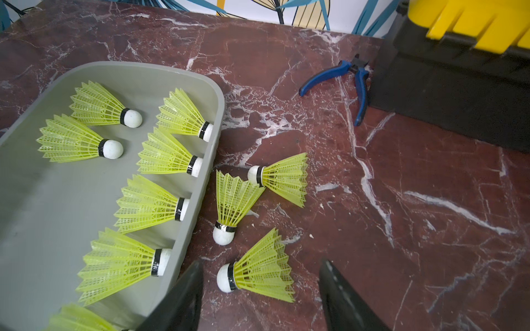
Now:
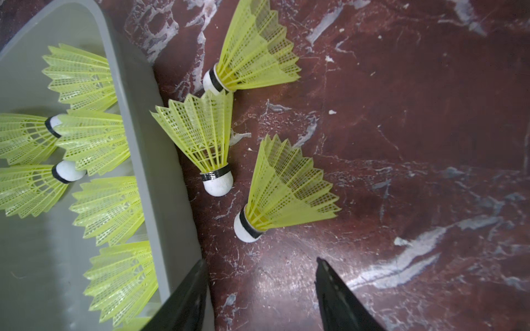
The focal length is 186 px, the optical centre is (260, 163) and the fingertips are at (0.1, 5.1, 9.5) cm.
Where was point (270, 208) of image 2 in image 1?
[258, 274]
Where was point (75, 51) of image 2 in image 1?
[187, 99]
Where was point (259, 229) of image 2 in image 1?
[237, 284]
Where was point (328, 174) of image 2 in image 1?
[293, 273]
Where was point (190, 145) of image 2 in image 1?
[228, 203]
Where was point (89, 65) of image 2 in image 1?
[190, 111]
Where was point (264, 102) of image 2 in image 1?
[276, 203]
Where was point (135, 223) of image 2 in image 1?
[146, 225]
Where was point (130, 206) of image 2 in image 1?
[156, 212]
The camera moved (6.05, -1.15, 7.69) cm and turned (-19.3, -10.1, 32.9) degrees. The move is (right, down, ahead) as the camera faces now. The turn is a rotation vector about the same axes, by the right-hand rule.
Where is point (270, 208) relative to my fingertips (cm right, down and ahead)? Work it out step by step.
Match in image 1: (258, 274)
Lens distortion: small
Without the rotation = (258, 274) rotated by (19.3, 10.1, -32.9) degrees = (327, 183)
Parallax in x = 327 - 270 = 57 px
Pixels from centre = 327 - 260 = 67 px
Depth = (focal length · move right - pixels from centre · move ahead) / parallax = (186 · 6.05 - 67 · 7.69) / 57 = (1125.3 - 515.23) / 57 = 610.07 / 57 = 10.7 cm
Right of the camera = (x - centre x) · depth / focal length = (270 - 260) · 10.7 / 186 = 0.6 cm
Down from the camera = (y - centre y) · depth / focal length = (208 - 163) · 10.7 / 186 = 2.6 cm
Offset = (right, down, depth) - fingertips = (0.6, 2.6, 10.7) - (0.1, 5.1, 9.5) = (0.5, -2.5, 1.2) cm
Would closing now pinch that exact spot? no
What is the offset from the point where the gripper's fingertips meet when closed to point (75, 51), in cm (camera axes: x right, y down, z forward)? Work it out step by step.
Match in image 1: (187, 99)
Lens distortion: small
Without the rotation = (187, 99) rotated by (19.3, 10.1, -32.9) degrees = (172, 77)
Parallax in x = 172 - 75 = 97 px
Pixels from centre = 172 - 260 = -88 px
Depth = (focal length · move right - pixels from centre · move ahead) / parallax = (186 · 6.05 - (-88) · 7.69) / 97 = (1125.3 - (-676.72)) / 97 = 1802.02 / 97 = 18.6 cm
Right of the camera ≈ -18.6 cm
Down from the camera ≈ -10.4 cm
Offset = (right, down, depth) - fingertips = (-18.6, -10.4, 18.6) - (0.1, 5.1, 9.5) = (-18.7, -15.5, 9.1) cm
Would closing now pinch that exact spot? no
